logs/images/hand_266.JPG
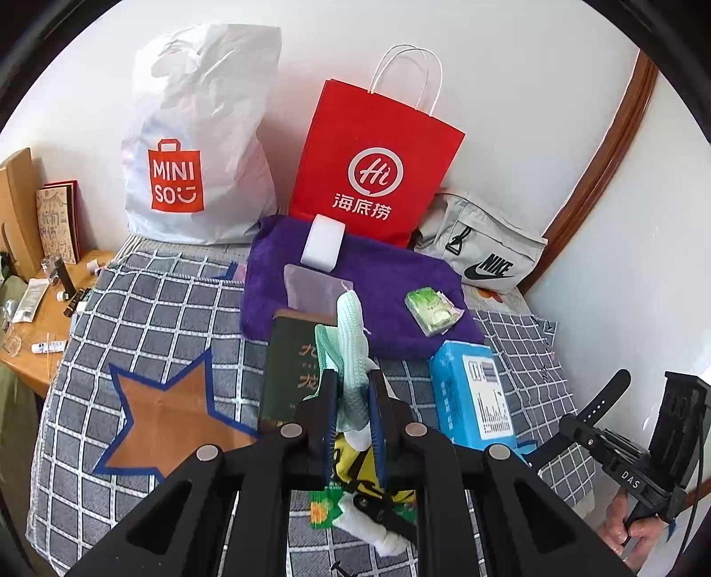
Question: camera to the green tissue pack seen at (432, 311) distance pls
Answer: Measured from the camera, the green tissue pack seen at (432, 311) is 41 cm away.

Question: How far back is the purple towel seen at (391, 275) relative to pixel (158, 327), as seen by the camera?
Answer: From the viewpoint, the purple towel seen at (391, 275) is farther than pixel (158, 327) by approximately 20 cm.

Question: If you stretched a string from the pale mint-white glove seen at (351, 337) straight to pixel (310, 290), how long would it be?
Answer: The Euclidean distance from the pale mint-white glove seen at (351, 337) to pixel (310, 290) measures 26 cm.

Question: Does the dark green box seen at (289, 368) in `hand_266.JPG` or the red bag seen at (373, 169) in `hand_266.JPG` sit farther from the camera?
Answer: Of the dark green box seen at (289, 368) in `hand_266.JPG` and the red bag seen at (373, 169) in `hand_266.JPG`, the camera is farther from the red bag.

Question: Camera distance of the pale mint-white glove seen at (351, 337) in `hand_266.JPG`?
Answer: The range from the camera to the pale mint-white glove seen at (351, 337) in `hand_266.JPG` is 12 cm.

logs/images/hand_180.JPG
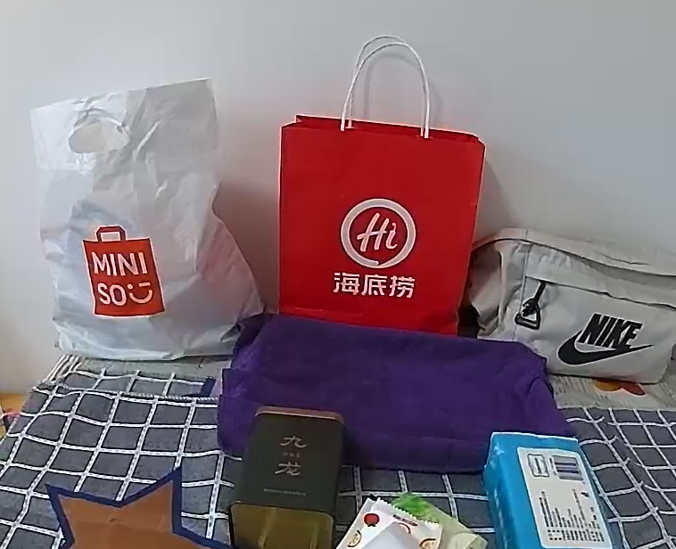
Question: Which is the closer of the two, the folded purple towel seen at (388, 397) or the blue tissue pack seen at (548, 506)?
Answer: For the folded purple towel seen at (388, 397) versus the blue tissue pack seen at (548, 506), closer to the camera is the blue tissue pack.

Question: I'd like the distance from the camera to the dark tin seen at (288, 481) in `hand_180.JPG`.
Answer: The camera is separated from the dark tin seen at (288, 481) in `hand_180.JPG` by 39 cm.

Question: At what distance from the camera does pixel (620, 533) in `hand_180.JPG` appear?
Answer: The depth of pixel (620, 533) in `hand_180.JPG` is 43 cm.

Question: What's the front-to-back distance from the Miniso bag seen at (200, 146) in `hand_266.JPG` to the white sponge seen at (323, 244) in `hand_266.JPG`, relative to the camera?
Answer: The white sponge seen at (323, 244) in `hand_266.JPG` is farther from the camera than the Miniso bag seen at (200, 146) in `hand_266.JPG` by 17 cm.

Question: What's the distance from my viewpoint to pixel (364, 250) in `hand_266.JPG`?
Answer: Pixel (364, 250) in `hand_266.JPG` appears at a camera distance of 47 cm.

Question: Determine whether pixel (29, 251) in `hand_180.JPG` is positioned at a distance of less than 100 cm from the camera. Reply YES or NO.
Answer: YES

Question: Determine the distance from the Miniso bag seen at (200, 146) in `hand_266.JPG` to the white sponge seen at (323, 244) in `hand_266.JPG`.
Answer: The distance from the Miniso bag seen at (200, 146) in `hand_266.JPG` to the white sponge seen at (323, 244) in `hand_266.JPG` is 23 cm.

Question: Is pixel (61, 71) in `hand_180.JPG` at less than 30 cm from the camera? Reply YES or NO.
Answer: NO

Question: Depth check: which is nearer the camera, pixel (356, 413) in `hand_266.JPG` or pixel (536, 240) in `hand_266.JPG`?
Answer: Out of pixel (356, 413) in `hand_266.JPG` and pixel (536, 240) in `hand_266.JPG`, closest to the camera is pixel (356, 413) in `hand_266.JPG`.

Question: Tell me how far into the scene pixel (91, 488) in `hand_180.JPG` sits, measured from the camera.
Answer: Pixel (91, 488) in `hand_180.JPG` sits 43 cm from the camera.

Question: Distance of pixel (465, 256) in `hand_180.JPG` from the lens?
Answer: Pixel (465, 256) in `hand_180.JPG` sits 65 cm from the camera.

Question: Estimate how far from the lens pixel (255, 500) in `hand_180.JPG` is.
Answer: The estimated depth of pixel (255, 500) in `hand_180.JPG` from the camera is 37 cm.

